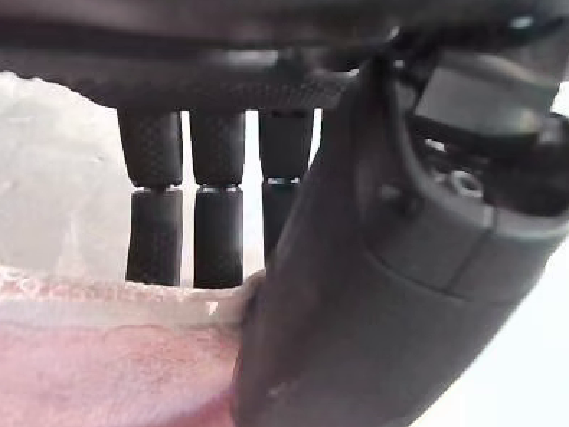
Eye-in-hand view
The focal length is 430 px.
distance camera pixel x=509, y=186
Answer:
About 57 millimetres.
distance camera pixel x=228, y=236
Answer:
About 144 millimetres.
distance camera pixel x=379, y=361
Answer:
About 66 millimetres.
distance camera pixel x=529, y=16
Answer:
About 49 millimetres.
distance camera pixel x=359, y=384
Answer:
About 70 millimetres.
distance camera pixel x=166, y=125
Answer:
About 127 millimetres.
